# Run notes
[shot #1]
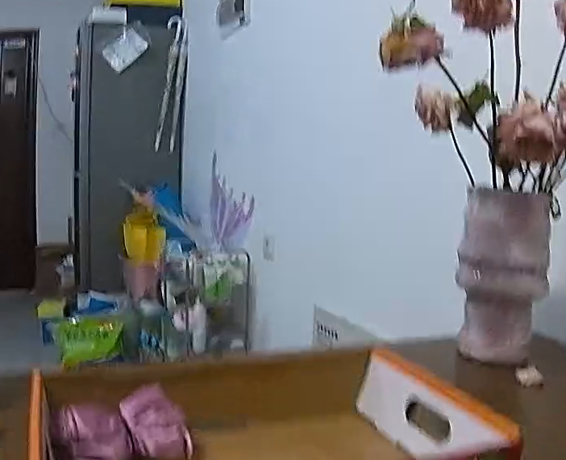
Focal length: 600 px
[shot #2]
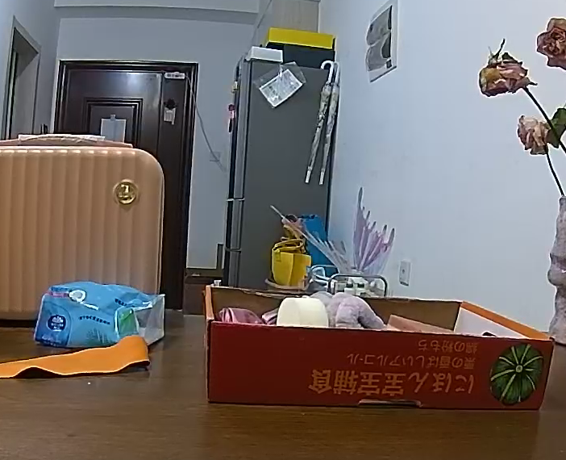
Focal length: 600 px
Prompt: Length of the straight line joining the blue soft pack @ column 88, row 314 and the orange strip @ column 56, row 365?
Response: 0.10 m

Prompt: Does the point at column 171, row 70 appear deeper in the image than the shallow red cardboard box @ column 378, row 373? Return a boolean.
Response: True

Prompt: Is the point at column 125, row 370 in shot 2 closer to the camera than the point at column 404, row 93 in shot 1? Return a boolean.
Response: True

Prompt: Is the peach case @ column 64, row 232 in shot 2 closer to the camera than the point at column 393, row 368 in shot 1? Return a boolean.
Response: False

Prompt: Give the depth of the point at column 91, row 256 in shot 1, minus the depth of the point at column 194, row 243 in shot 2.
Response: -1.98 m

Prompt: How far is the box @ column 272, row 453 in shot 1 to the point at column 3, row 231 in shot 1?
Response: 4.48 m

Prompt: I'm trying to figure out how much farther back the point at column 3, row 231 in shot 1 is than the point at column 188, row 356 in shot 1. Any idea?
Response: 2.12 m

